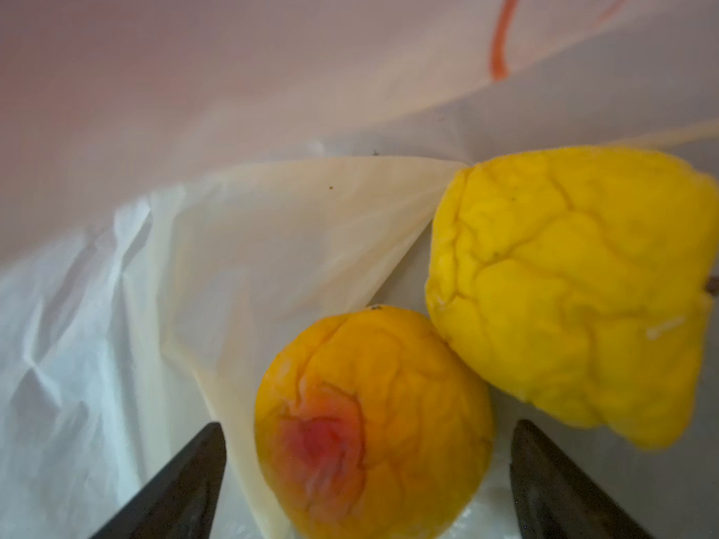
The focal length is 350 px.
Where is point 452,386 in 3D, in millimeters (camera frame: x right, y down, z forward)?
(22, 26, 84)

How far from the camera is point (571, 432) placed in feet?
0.340

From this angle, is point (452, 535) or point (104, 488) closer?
point (452, 535)

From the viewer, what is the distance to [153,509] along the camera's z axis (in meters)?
0.068

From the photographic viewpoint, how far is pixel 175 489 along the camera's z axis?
75 millimetres

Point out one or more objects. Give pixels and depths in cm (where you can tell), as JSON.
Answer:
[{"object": "wrinkly yellow lemon", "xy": [571, 294]}, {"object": "orange", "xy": [388, 374], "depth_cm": 8.2}]

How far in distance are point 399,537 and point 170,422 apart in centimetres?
12.5

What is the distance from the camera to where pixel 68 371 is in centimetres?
18.9

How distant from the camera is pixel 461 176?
3.47 inches

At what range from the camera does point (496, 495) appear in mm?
109

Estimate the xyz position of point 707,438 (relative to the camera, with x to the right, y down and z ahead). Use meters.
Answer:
(0.089, 0.040, 0.090)

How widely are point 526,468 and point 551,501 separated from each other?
1.2 cm

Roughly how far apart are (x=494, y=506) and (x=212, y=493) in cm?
8.2

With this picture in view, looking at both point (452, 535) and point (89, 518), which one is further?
point (89, 518)

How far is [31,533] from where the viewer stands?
18.5 centimetres

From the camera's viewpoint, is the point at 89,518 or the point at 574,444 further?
the point at 89,518

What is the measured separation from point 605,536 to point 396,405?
42 mm

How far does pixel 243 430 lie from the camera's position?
147 mm
